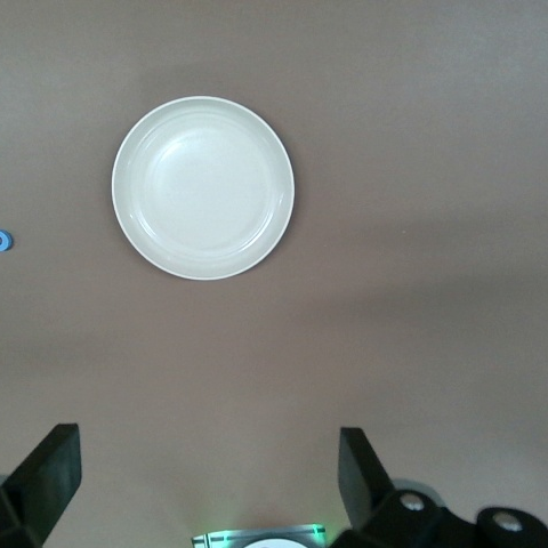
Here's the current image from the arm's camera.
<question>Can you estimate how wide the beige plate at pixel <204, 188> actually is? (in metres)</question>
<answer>Around 0.200 m</answer>
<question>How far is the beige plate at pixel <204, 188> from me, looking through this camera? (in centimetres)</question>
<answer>Around 49.8 cm</answer>
